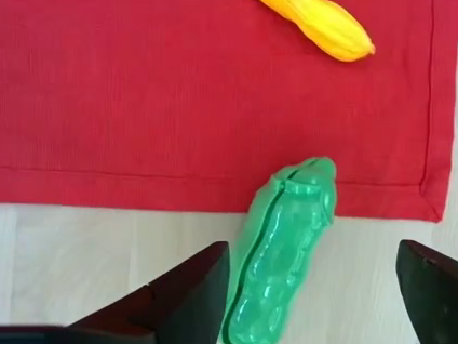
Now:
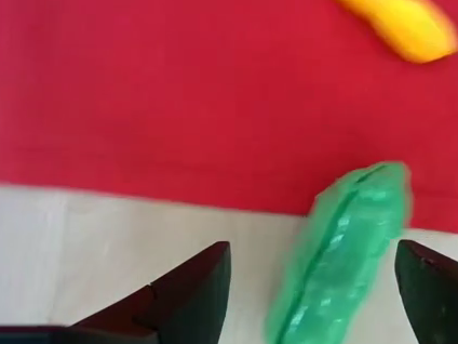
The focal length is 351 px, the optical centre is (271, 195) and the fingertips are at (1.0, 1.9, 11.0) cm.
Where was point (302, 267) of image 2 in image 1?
[241, 260]
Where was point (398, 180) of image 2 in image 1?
[327, 173]
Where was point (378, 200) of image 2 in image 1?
[309, 194]
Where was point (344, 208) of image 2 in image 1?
[274, 203]
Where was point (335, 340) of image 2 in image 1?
[278, 324]
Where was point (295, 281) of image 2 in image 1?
[237, 273]
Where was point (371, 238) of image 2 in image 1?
[303, 228]
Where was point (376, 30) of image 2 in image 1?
[302, 29]
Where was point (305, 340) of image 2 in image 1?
[250, 327]
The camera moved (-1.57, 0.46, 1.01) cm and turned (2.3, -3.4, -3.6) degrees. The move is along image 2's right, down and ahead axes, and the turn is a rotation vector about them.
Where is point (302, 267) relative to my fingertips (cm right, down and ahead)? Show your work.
Same point in image 1: (241, 260)
Lens distortion: small
With the camera's turn undone = (241, 260) rotated by (-2.3, 3.4, 3.6) degrees = (257, 273)
Parallax in x = 257 - 302 = -45 px
Pixels from centre = 257 - 271 = -14 px
Depth = (focal length × move right - pixels from centre × move ahead) / parallax = (351 × (-1.57) - (-14) × 1.01) / (-45) = (-551.07 - (-14.14)) / (-45) = -536.93 / (-45) = 11.9 cm
Right of the camera = (x - centre x) × depth / focal length = (302 - 271) × 11.9 / 351 = 1.1 cm
Down from the camera = (y - centre y) × depth / focal length = (267 - 195) × 11.9 / 351 = 2.4 cm
From the fingertips = (right, down, depth) - fingertips = (1.1, 2.4, 11.9) - (1.0, 1.9, 11.0) = (0.1, 0.5, 0.9) cm
Would closing now pinch that exact spot? maybe
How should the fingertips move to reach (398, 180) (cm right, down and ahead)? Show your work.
Same point in image 1: (327, 173)
Lens distortion: small
With the camera's turn undone = (327, 173) rotated by (-2.3, 3.4, 3.6) degrees = (349, 191)
Parallax in x = 349 - 398 = -49 px
Pixels from centre = 349 - 271 = 78 px
Depth = (focal length × move right - pixels from centre × move ahead) / parallax = (351 × (-1.57) - 78 × 1.01) / (-49) = (-551.07 - 78.78) / (-49) = -629.85 / (-49) = 12.9 cm
Right of the camera = (x - centre x) × depth / focal length = (398 - 271) × 12.9 / 351 = 4.7 cm
Down from the camera = (y - centre y) × depth / focal length = (180 - 195) × 12.9 / 351 = -0.6 cm
From the fingertips = (right, down, depth) - fingertips = (4.7, -0.6, 12.9) - (1.0, 1.9, 11.0) = (3.7, -2.5, 1.9) cm
Would closing now pinch that exact spot? no
